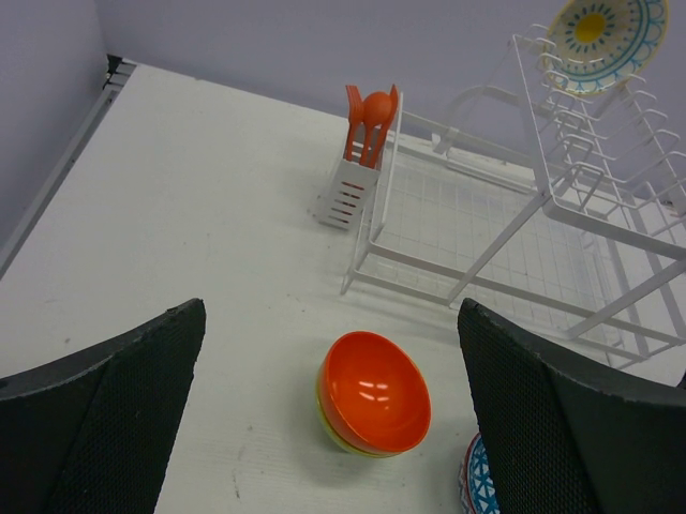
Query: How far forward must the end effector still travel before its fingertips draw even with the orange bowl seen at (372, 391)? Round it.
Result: 0.09 m
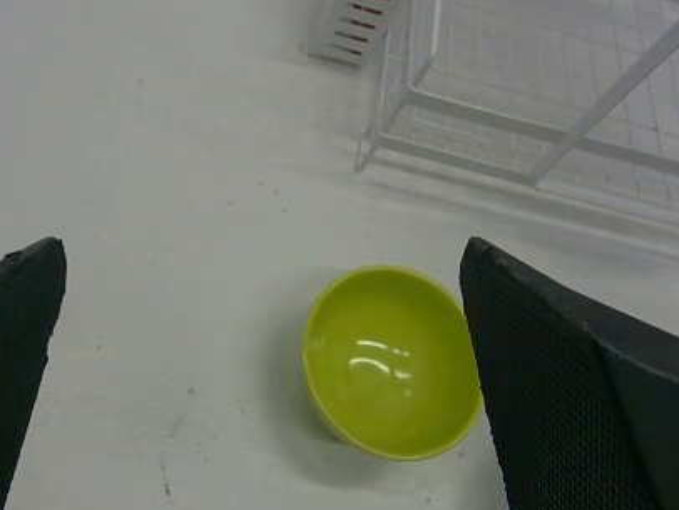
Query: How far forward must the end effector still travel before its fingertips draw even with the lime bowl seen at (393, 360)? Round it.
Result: 0.11 m
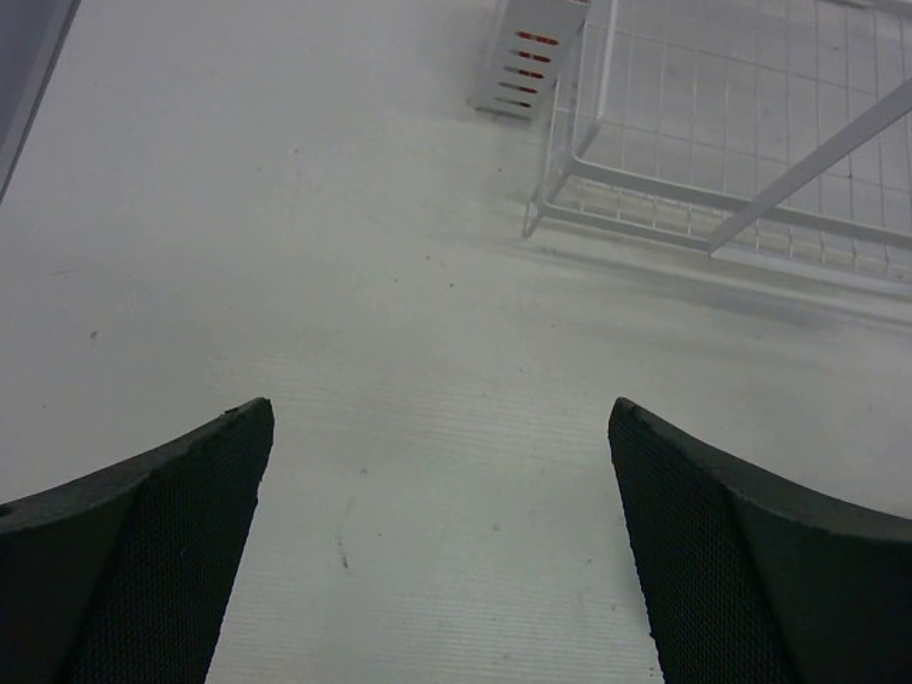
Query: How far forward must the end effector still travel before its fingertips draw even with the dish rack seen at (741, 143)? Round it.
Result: 0.35 m
